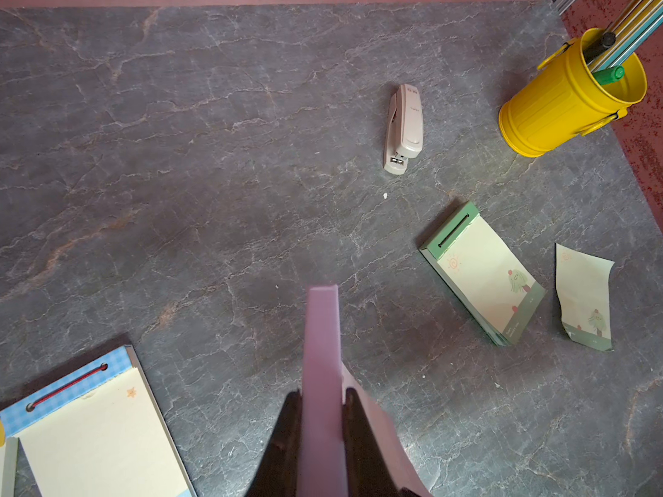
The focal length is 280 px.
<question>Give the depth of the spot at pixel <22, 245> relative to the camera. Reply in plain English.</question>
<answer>About 9.7in from the camera.</answer>
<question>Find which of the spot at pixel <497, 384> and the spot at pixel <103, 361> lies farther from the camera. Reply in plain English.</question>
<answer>The spot at pixel <497, 384>.</answer>
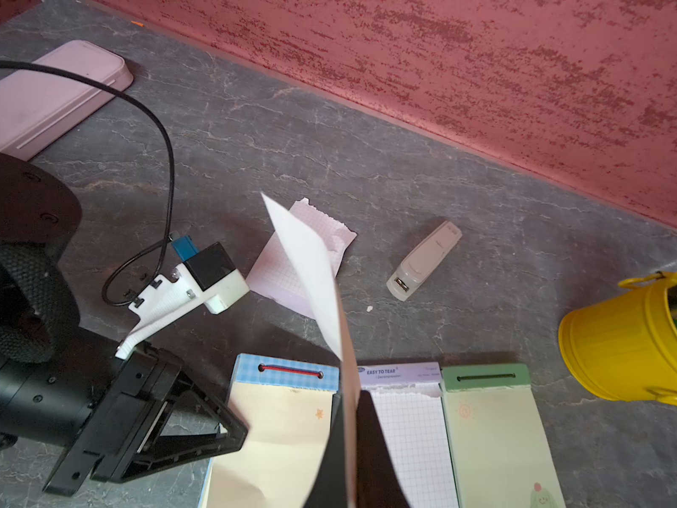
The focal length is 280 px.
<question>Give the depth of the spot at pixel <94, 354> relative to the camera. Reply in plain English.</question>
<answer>About 7.0in from the camera.</answer>
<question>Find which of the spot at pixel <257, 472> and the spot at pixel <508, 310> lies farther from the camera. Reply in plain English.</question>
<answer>The spot at pixel <508, 310>.</answer>
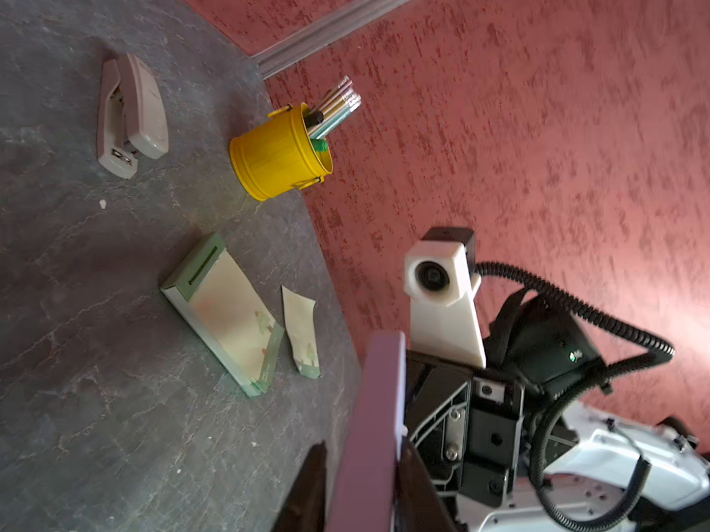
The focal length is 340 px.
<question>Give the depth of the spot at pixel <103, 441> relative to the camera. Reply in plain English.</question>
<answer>About 8.8in from the camera.</answer>
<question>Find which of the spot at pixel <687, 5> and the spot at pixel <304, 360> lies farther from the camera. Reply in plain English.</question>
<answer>The spot at pixel <687, 5>.</answer>
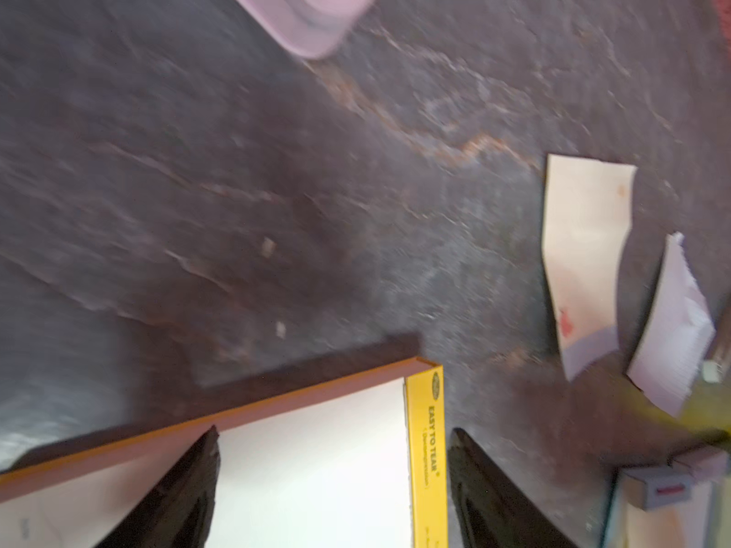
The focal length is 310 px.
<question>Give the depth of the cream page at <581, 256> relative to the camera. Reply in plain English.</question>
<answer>About 8.5in from the camera.</answer>
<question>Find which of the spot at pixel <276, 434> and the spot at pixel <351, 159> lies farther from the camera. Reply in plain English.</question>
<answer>The spot at pixel <351, 159>.</answer>
